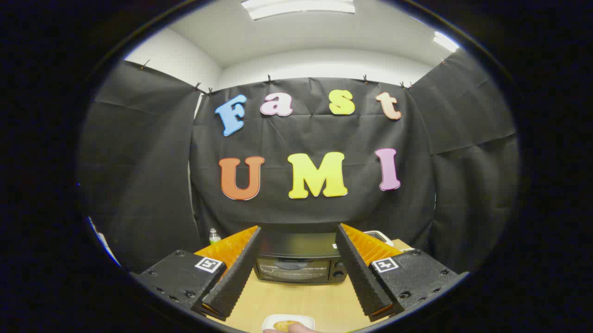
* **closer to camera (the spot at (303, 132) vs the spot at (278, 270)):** the spot at (278, 270)
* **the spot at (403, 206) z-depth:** 78.0 cm
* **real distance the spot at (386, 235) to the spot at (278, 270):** 73.6 cm
